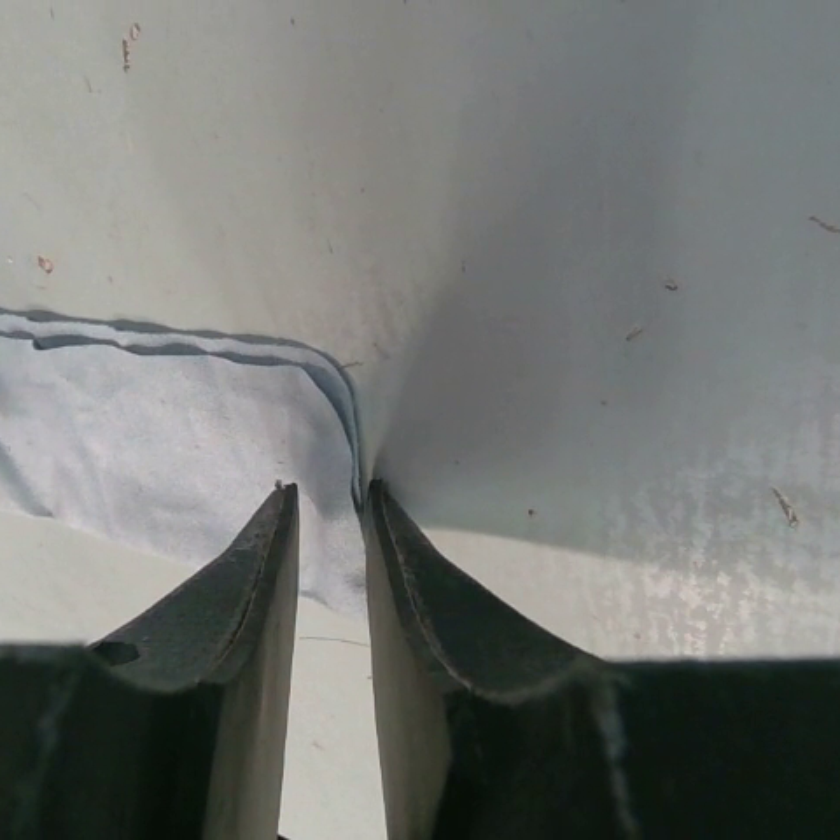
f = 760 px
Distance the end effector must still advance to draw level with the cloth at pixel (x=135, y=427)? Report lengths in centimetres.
about 3.0 cm
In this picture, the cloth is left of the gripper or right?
left
